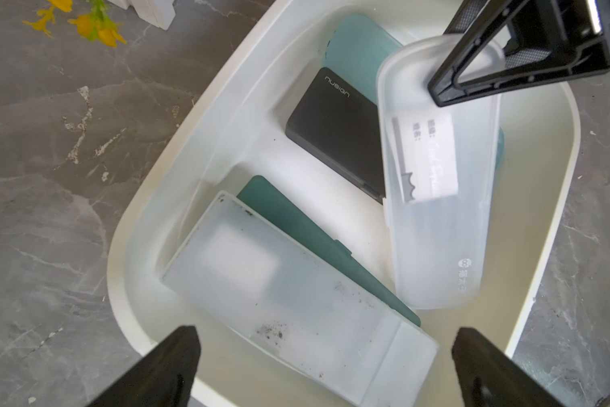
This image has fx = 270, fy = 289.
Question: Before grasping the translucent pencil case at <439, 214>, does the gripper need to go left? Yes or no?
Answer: no

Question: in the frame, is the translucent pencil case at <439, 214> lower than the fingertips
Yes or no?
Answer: No.

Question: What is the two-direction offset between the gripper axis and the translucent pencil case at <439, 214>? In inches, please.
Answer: Move 3.5 in to the right and 0.8 in down.

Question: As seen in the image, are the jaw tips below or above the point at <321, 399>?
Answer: In the image, the jaw tips are above the point at <321, 399>.

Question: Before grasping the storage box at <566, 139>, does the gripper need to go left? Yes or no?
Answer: no

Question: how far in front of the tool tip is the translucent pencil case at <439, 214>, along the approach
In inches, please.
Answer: Roughly 4.5 in ahead of the tips.

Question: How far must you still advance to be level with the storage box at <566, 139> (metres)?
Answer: Estimated 0.183 m.

